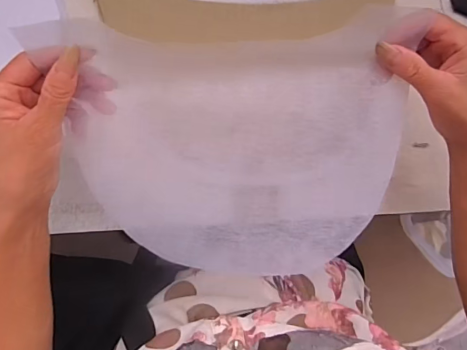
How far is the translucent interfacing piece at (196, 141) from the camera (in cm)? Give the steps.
Endpoints: (14, 35), (431, 16)
Actual size ≈ 32.0 cm
Size in the image = √((431 - 14)² + (35 - 16)²) = 417 px
Focal length ≈ 390 px
Distance = focal length · actual size / size in the image = 390 · 32.0 / 417 = 29.9 cm
